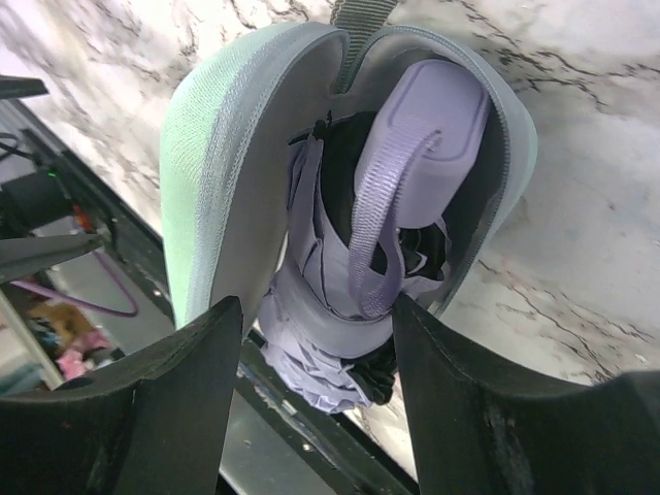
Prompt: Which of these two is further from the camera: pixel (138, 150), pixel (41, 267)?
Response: pixel (138, 150)

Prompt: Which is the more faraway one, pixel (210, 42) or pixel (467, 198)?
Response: pixel (210, 42)

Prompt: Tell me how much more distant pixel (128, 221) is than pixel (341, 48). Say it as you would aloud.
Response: thirty-one centimetres

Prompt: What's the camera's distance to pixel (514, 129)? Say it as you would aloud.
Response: eleven centimetres

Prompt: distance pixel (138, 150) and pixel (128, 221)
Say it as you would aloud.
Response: thirteen centimetres

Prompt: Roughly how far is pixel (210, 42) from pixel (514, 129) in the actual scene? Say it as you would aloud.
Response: seventeen centimetres

